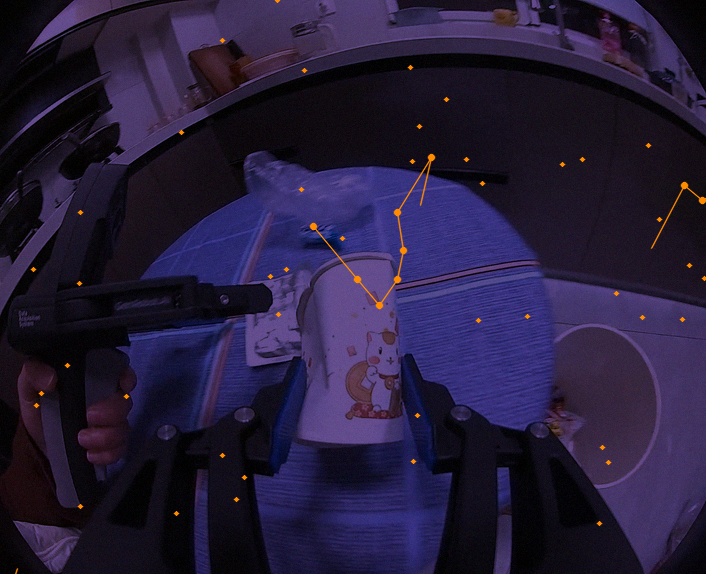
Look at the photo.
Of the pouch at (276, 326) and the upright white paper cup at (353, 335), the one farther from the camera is the pouch.
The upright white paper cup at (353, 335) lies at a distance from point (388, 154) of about 30.2 inches.
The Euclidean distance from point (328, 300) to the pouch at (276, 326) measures 4.0 inches.
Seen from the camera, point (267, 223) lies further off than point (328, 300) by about 9.2 inches.
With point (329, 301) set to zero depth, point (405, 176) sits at 9.1 inches.
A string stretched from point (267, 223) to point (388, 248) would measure 7.5 inches.
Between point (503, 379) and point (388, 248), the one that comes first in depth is point (503, 379).
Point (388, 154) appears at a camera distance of 29.0 inches.
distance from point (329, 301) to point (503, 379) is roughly 4.6 inches
